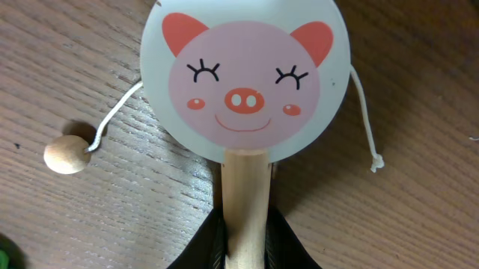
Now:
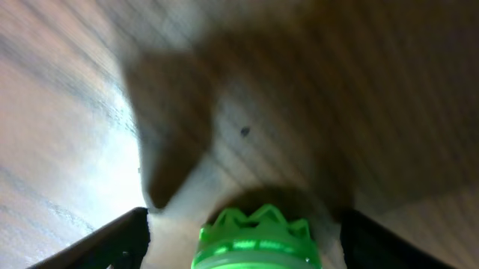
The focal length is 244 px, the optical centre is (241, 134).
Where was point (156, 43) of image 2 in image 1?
out of view
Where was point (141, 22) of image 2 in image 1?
out of view
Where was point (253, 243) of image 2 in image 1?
out of view
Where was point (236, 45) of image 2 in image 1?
out of view
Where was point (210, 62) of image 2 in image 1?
out of view
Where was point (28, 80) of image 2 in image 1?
out of view
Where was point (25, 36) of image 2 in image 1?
out of view
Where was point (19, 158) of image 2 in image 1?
out of view
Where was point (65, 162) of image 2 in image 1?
out of view
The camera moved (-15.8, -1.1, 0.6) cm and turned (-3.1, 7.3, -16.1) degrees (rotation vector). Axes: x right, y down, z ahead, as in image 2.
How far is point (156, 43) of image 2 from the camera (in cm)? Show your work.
Match in image 1: out of view, so can't triangulate
Depth ~ 6.3 cm
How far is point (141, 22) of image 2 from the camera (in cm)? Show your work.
Match in image 1: out of view, so can't triangulate
Depth ~ 6.1 cm
